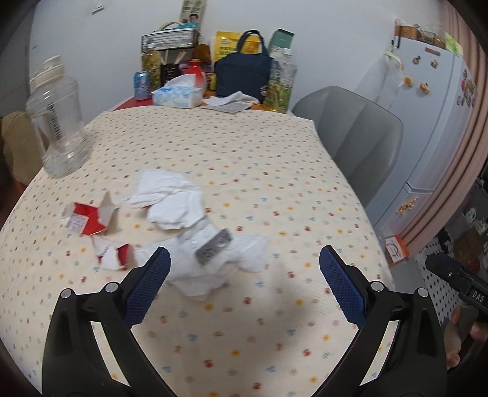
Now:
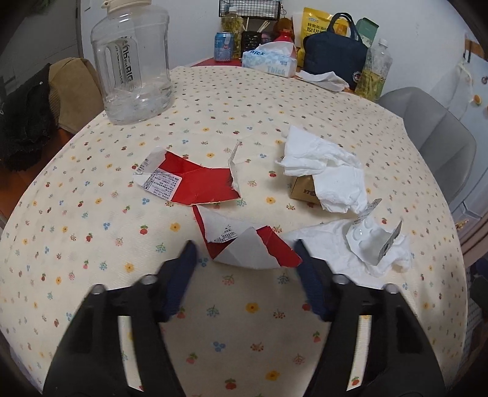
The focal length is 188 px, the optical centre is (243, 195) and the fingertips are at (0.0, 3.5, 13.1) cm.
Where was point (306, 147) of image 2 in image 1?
[151, 184]
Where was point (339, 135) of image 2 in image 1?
[216, 158]
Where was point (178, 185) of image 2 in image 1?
[86, 223]
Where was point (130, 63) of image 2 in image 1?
[55, 129]
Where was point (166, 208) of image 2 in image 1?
[79, 239]
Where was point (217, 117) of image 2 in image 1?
[116, 164]
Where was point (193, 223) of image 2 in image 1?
[91, 246]
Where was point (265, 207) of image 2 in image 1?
[134, 231]
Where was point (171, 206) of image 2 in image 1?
[82, 237]
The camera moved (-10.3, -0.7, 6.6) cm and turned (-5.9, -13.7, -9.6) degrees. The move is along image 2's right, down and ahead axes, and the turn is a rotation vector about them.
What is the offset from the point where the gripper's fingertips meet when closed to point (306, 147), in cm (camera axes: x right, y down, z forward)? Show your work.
Match in image 1: (151, 184)
Lens distortion: too large to triangulate
Depth ≈ 14.3 cm
Right of the camera ≈ 5.0 cm
Down from the camera ≈ -3.9 cm
Offset = (right, down, depth) - fingertips = (5.0, -3.9, 14.3) - (0.0, 3.5, 13.1) = (5.0, -7.4, 1.2) cm
Between the fingers? no
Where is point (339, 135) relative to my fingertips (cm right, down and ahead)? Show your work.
Match in image 1: (216, 158)
Lens distortion: too large to triangulate
Depth ≈ 24.7 cm
Right of the camera ≈ 14.5 cm
Down from the camera ≈ -9.1 cm
Offset = (right, down, depth) - fingertips = (14.5, -9.1, 24.7) - (0.0, 3.5, 13.1) = (14.5, -12.6, 11.6) cm
Between the fingers? no
